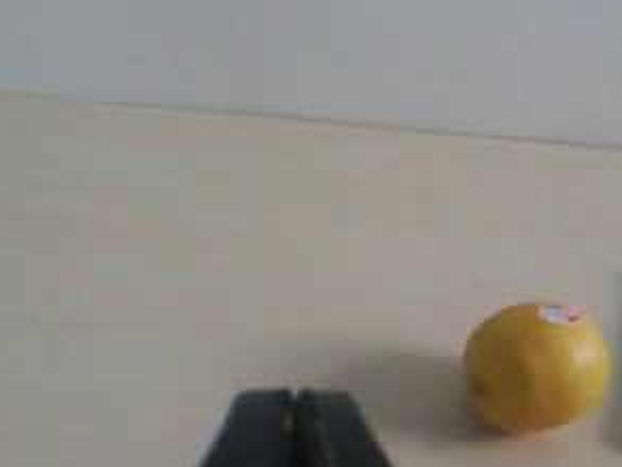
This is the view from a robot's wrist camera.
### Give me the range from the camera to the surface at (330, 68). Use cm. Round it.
67 cm.

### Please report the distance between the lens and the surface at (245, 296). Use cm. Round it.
About 54 cm from the camera.

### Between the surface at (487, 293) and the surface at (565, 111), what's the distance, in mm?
It comes to 187 mm.

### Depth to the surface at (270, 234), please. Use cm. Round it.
It's 59 cm away.

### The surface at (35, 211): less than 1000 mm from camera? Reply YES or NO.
YES

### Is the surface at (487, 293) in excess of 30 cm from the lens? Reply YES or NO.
YES

